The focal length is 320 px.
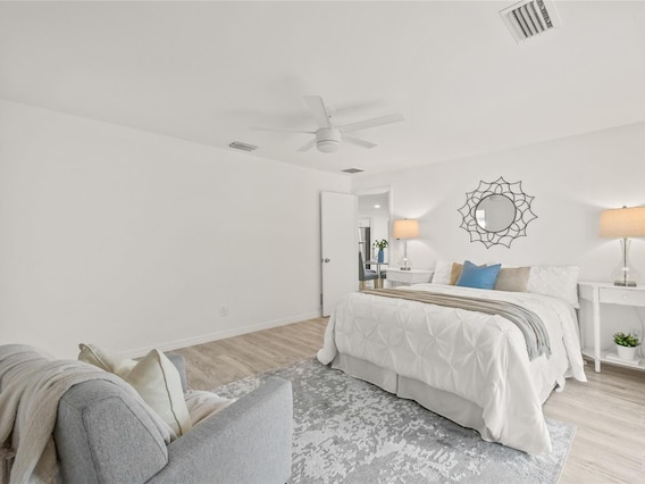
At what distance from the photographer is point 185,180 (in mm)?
3982

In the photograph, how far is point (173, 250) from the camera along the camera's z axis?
12.8 feet

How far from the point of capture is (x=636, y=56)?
2.03 m

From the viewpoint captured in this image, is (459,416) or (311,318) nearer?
(459,416)

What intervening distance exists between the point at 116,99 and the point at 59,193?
1089 mm

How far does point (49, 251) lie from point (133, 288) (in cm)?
79

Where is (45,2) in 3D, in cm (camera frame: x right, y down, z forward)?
(-143, -124, 176)

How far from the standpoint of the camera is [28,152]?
3027 mm

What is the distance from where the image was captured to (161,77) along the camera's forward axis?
248 centimetres

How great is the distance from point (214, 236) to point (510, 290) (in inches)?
141

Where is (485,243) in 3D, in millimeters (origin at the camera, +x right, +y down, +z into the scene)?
(2207, 24, 4271)

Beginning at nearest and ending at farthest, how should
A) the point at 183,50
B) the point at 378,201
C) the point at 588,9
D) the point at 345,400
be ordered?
the point at 588,9, the point at 183,50, the point at 345,400, the point at 378,201

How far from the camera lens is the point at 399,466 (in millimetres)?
1817

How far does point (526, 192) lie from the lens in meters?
3.90

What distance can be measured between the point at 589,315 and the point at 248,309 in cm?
408

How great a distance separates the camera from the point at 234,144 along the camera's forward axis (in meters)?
4.07

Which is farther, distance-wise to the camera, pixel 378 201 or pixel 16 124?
pixel 378 201

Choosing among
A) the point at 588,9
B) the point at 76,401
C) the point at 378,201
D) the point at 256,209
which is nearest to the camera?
the point at 76,401

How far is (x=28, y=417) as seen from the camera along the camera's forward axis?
88 cm

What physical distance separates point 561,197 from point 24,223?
17.8 ft

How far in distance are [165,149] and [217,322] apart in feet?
7.16

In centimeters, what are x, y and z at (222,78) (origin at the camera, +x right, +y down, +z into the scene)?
(-74, -122, 247)

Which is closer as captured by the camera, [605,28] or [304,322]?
[605,28]
